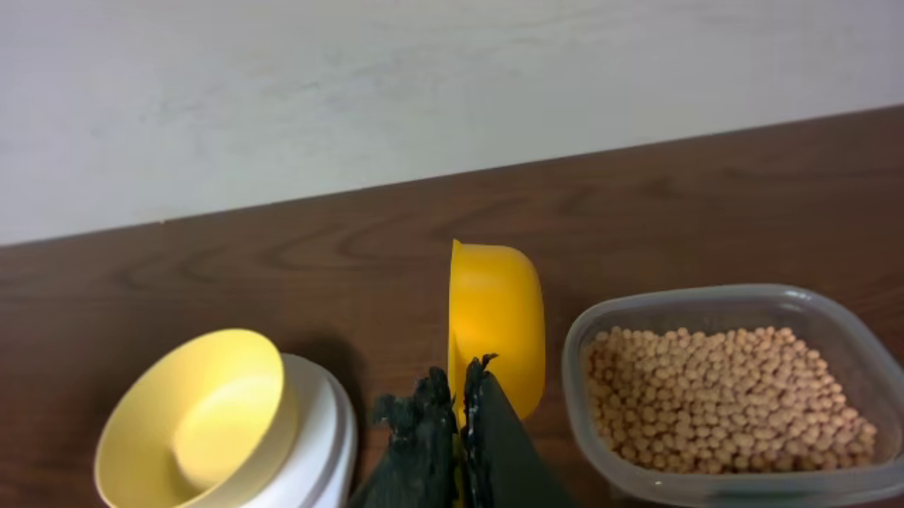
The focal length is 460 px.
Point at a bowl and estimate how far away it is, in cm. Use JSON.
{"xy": [202, 424], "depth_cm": 32.1}
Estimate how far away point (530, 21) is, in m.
0.444
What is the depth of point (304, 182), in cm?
57.0
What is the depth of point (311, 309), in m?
0.442
